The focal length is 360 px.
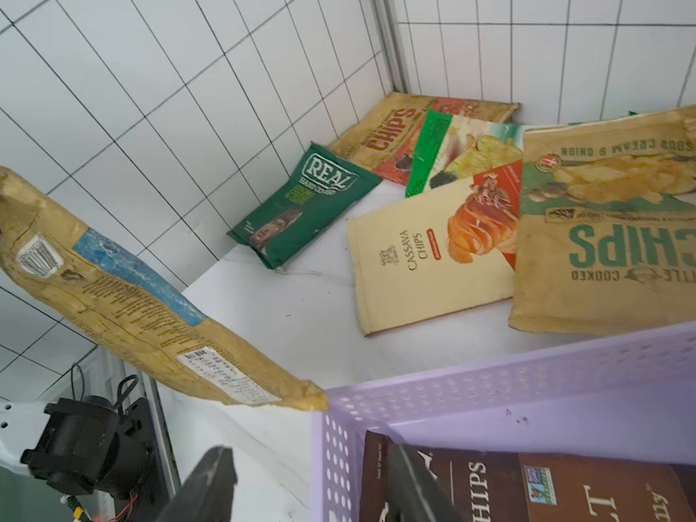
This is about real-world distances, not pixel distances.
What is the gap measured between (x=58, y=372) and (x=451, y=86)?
0.925 meters

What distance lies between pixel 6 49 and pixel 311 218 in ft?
1.565

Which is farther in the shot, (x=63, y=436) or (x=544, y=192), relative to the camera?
(x=544, y=192)

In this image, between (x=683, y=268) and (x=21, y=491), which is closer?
(x=683, y=268)

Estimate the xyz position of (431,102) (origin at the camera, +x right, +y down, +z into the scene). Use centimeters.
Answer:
(15.7, -29.0, 72.2)

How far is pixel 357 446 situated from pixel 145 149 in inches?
21.15

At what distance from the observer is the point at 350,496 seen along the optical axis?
34.4cm

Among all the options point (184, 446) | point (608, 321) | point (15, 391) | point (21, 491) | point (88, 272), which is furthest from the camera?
point (15, 391)

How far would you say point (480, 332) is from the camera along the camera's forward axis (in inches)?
17.06

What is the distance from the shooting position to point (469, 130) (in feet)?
2.041

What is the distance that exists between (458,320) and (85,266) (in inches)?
15.43

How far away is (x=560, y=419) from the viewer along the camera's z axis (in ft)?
1.162

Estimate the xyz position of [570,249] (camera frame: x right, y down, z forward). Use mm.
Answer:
(245, -12, 429)

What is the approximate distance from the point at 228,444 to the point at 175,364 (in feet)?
0.854

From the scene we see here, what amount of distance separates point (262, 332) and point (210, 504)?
1.595 feet

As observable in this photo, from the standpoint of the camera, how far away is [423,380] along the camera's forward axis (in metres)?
0.340

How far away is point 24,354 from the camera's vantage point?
0.584 m

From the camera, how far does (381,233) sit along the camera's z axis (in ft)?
1.856

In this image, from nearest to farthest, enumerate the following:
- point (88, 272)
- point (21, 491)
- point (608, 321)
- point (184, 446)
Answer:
point (88, 272), point (608, 321), point (184, 446), point (21, 491)

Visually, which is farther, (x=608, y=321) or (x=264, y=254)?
(x=264, y=254)

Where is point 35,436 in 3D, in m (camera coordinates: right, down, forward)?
(-0.325, 0.170, 0.334)

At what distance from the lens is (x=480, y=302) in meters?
0.455

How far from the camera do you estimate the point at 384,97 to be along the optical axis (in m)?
0.828
